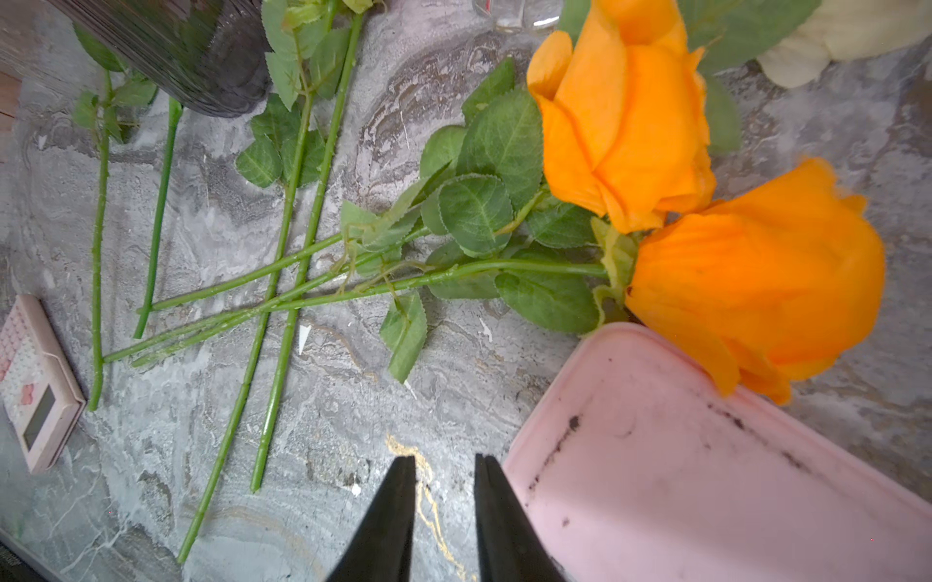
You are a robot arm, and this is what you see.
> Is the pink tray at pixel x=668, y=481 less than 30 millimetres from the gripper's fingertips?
no
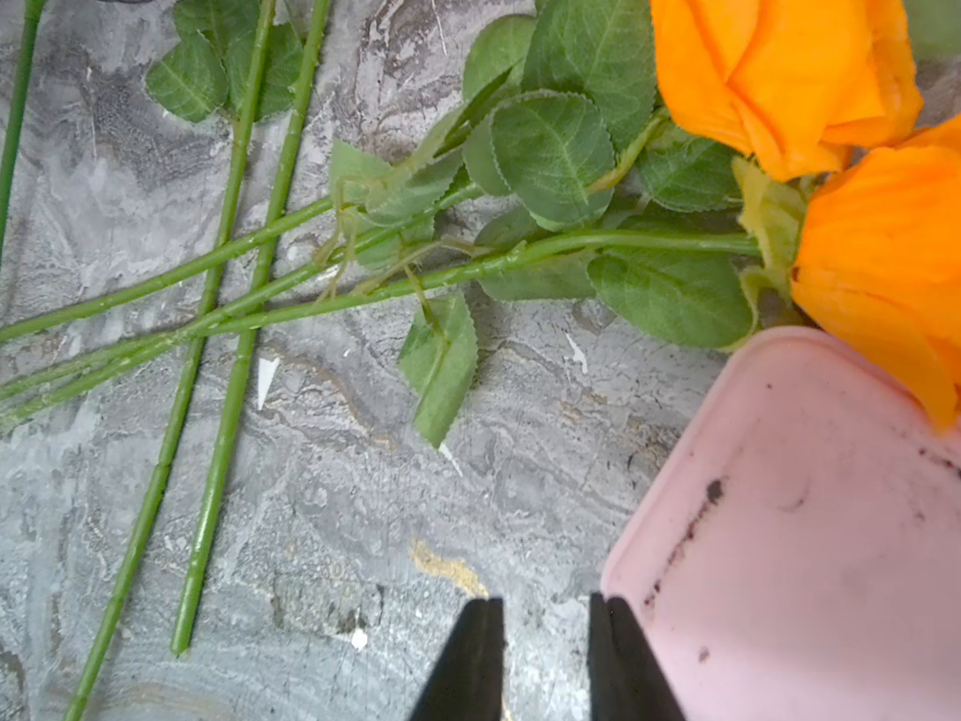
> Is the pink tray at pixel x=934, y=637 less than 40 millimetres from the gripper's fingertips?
no
